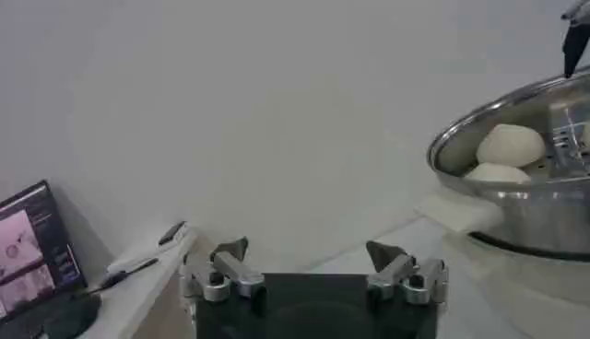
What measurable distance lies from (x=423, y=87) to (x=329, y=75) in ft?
0.625

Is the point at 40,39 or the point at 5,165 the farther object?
the point at 5,165

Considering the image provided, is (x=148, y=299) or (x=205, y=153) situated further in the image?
(x=205, y=153)

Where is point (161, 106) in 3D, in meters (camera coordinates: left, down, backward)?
(0.284, -0.142, -0.643)

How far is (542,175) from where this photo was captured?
36.9 cm

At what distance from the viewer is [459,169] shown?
43.1cm

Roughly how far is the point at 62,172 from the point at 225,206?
383 mm

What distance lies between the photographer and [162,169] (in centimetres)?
67.2

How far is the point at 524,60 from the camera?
0.580 m

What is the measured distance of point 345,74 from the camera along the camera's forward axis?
0.609 m

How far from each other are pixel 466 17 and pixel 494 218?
466 millimetres

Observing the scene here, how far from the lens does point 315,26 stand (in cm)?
59.2

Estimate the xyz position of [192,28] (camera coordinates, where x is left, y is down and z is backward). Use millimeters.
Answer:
(207, -291, -606)

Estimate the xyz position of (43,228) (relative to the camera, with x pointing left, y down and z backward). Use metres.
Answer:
(0.566, 0.125, -0.678)

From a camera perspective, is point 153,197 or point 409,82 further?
point 153,197

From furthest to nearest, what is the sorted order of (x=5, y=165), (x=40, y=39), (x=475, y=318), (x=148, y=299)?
(x=5, y=165), (x=40, y=39), (x=148, y=299), (x=475, y=318)

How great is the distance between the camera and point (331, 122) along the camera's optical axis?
0.632m

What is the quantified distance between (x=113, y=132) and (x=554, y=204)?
29.29 inches

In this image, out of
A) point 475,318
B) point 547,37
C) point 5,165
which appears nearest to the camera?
point 475,318

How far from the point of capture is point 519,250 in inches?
11.00

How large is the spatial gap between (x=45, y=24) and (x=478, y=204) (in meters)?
0.834

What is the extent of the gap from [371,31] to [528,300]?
1.643 feet

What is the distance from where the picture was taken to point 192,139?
2.145 ft
